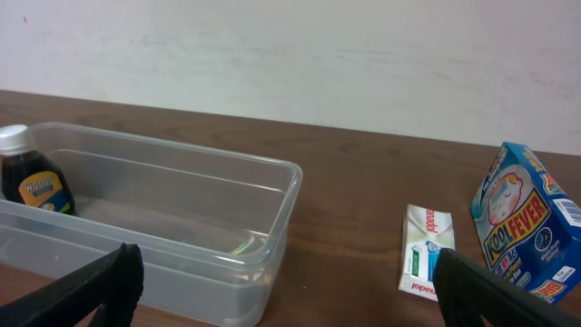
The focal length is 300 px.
- State the lateral offset of the bottle @ [34, 186] with respect to the gripper tips.
- 25.8 cm left
- From the wrist camera, does the container @ [192, 201] show up left or right of the gripper?
- left
- Give the depth of the container @ [192, 201] relative to the camera.
- 35.0 cm
- Are my finger tips less than 57 cm off from the white ribbed cap @ [16, 142]? (Y/N)
- Y
